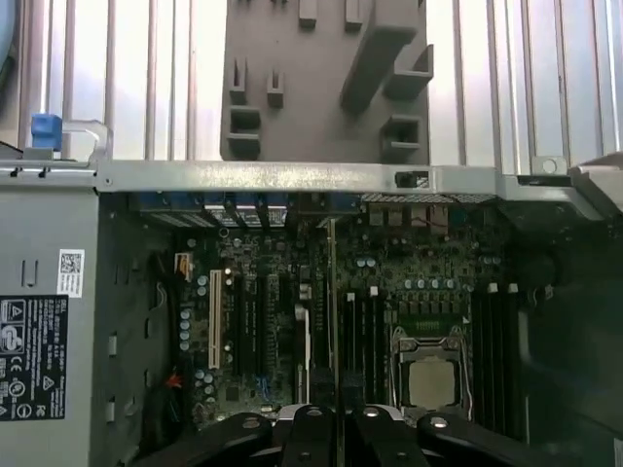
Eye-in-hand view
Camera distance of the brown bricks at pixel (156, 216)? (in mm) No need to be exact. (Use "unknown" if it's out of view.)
unknown
